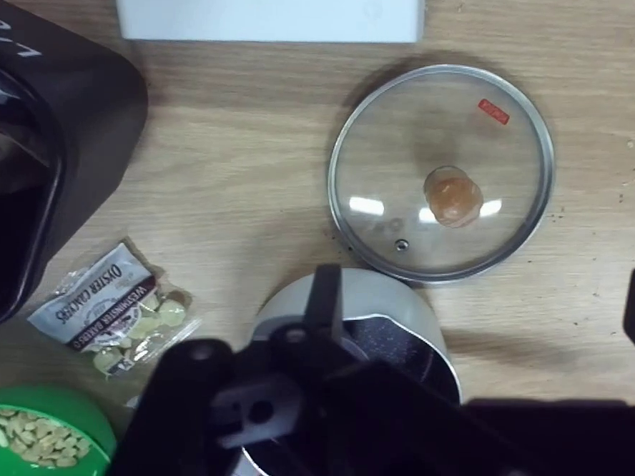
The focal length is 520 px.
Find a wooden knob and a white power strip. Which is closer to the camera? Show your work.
Wooden knob: pixel (452, 191), depth ≈ 33.4 cm
White power strip: pixel (258, 1), depth ≈ 29.2 cm
Compare the depths: 29.2 < 33.4
Answer: white power strip
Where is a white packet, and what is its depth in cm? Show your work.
Location: (115, 314)
Endpoints: (84, 351), (156, 276)
Apparent span = √((156 − 84)² + (351 − 276)²) = 104 px
Actual span ≈ 8.2 cm
Depth = focal length × actual span / apparent span = 520 × 8.2 / 104 = 41.0 cm
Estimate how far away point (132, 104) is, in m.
0.310
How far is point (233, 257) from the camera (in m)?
0.405
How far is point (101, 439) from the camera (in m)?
0.385
